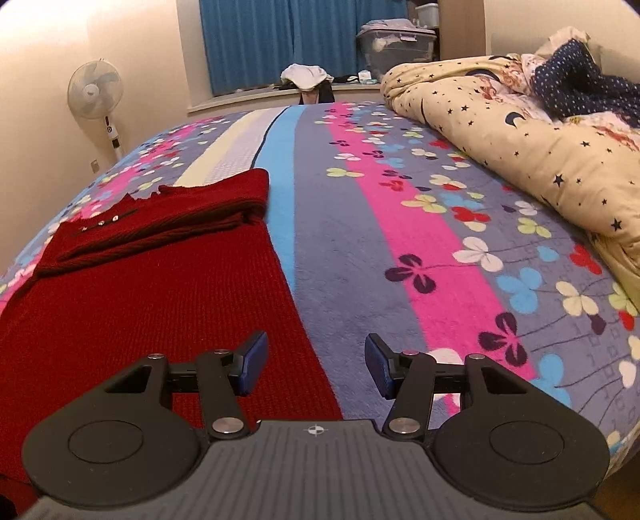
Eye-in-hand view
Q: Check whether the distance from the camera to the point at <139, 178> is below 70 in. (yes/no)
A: Yes.
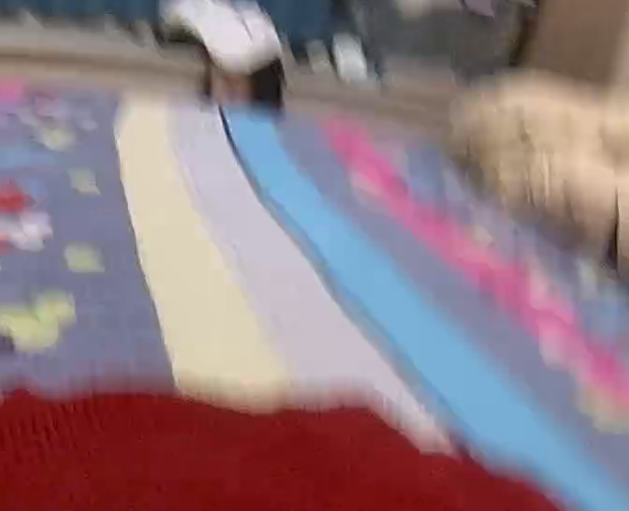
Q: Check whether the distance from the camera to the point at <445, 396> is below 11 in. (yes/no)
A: No.
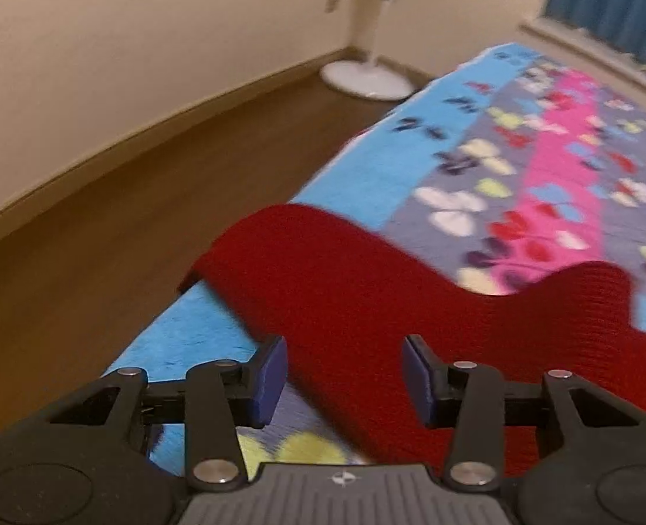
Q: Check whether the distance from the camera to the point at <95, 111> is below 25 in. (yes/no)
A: No.
